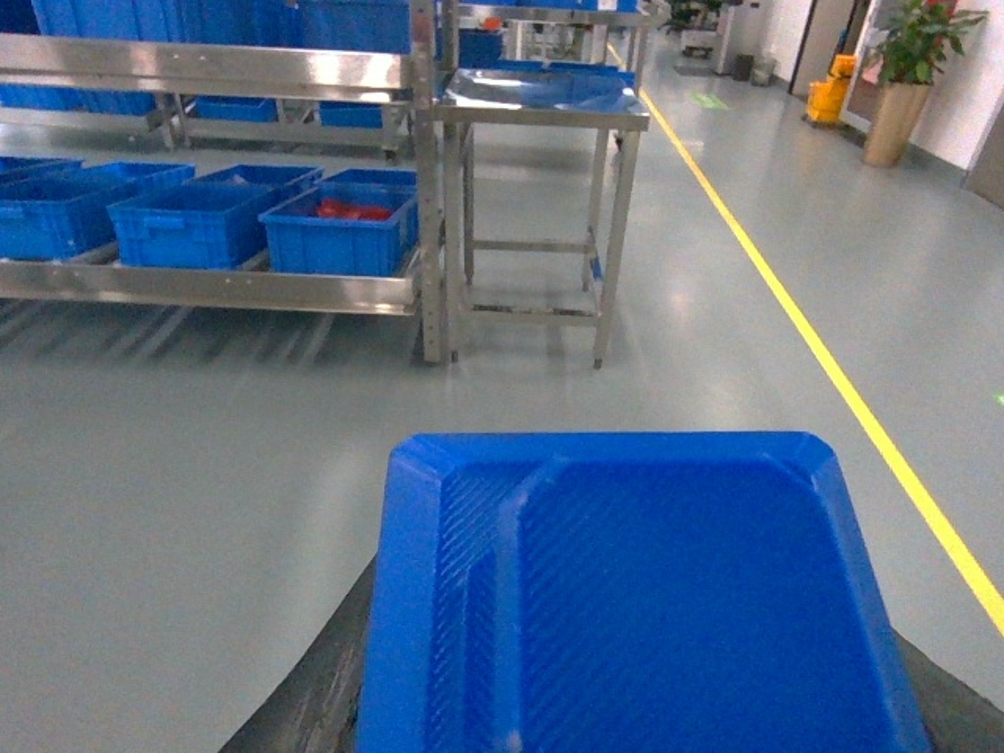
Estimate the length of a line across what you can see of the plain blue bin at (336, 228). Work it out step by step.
Real size ≈ 36.8 cm
Opposite edges: (267, 226), (408, 232)
Size in the image = √((408 - 267)² + (232 - 226)²) = 141 px
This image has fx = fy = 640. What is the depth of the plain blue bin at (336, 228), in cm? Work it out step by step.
Depth = focal length · real size / size in the image = 640 · 36.8 / 141 = 167.0 cm
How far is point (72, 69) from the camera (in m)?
1.39
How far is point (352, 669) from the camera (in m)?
0.07
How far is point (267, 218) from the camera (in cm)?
163.5
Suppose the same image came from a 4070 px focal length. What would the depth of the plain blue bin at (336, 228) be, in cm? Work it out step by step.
Depth = focal length · real size / size in the image = 4070 · 36.8 / 141 = 1062.2 cm
